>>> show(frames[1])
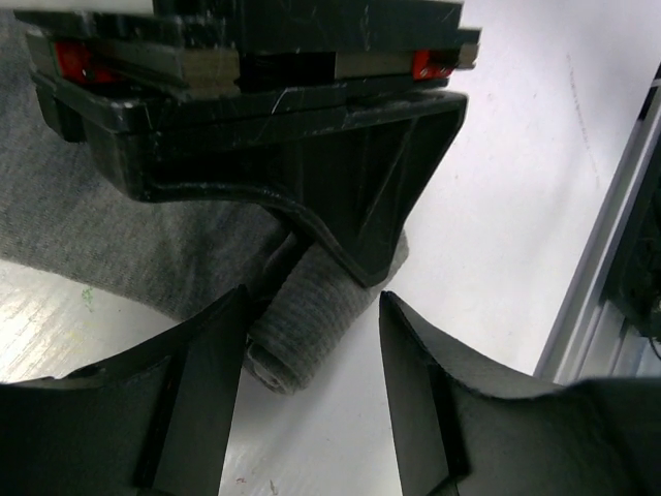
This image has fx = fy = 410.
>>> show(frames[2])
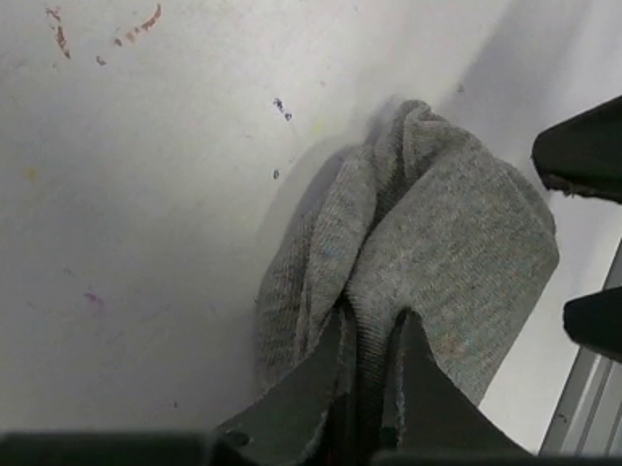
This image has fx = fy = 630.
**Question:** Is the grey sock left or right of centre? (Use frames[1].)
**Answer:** Left.

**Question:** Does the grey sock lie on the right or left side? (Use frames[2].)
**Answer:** Right.

